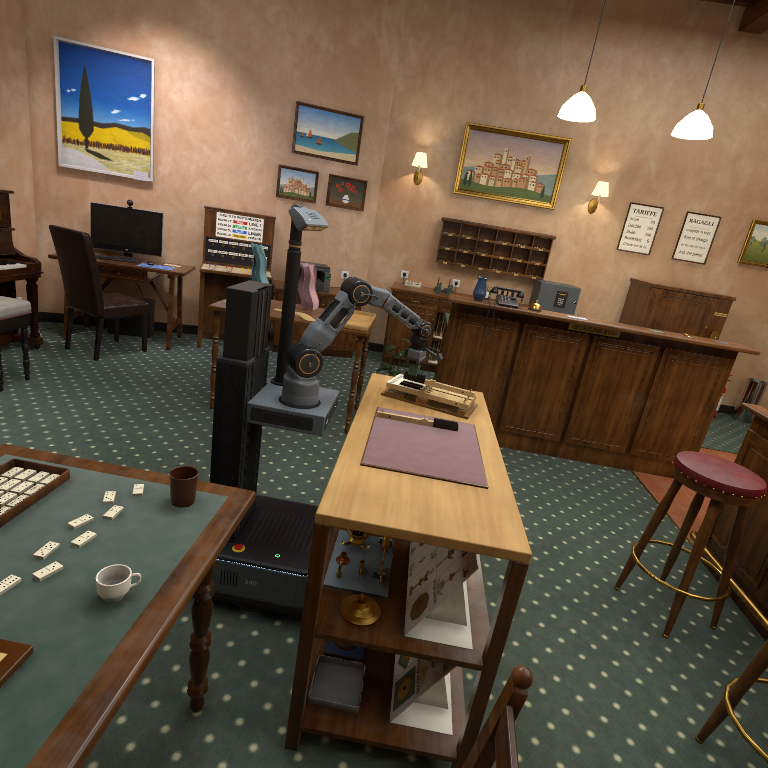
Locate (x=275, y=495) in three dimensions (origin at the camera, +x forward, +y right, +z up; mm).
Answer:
(2770, -599, -616)

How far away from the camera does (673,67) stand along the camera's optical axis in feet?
16.23

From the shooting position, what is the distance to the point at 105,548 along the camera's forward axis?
1113mm

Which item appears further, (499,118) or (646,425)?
(499,118)

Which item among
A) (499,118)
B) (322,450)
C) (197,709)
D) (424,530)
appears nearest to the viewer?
(424,530)

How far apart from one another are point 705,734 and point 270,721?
1465 millimetres

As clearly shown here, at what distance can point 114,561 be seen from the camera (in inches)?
42.52

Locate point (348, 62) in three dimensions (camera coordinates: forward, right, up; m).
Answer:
(5.030, -0.356, 3.223)

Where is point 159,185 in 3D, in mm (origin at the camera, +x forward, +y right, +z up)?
(4969, -2223, 1965)

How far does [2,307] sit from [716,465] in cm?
419.0

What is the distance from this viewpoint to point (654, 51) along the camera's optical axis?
4.92 m

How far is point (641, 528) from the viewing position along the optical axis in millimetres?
3062

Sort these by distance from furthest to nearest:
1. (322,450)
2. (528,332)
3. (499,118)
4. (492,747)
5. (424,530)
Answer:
(499,118) → (528,332) → (322,450) → (424,530) → (492,747)

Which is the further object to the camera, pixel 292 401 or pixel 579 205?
pixel 579 205

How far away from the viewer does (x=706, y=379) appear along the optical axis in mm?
3586

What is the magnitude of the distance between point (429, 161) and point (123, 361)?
144.64 inches

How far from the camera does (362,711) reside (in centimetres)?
154.0

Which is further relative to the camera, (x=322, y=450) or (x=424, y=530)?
(x=322, y=450)

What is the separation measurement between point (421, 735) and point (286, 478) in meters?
1.69

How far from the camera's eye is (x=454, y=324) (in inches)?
143.10

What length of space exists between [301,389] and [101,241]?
409.1 cm

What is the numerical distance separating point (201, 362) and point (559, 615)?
3700 mm

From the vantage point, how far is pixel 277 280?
217.94 inches
